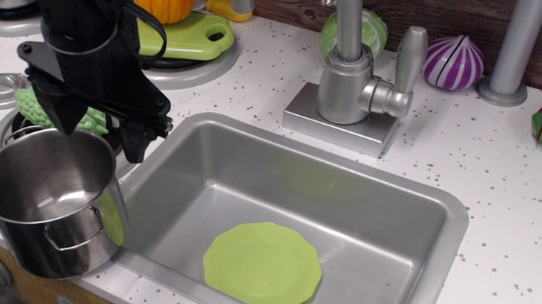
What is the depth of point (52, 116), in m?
0.40
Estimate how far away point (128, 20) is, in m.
0.35
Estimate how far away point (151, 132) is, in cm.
38.0
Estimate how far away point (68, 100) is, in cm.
40.4
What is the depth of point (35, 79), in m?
0.38
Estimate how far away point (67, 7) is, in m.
0.30
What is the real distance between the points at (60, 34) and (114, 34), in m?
0.03
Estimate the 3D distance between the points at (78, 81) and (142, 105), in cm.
3.9
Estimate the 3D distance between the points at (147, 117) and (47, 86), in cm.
6.8
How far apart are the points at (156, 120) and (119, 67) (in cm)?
3.8
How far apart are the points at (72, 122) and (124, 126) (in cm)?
6.9
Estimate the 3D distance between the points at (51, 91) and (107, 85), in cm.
4.7
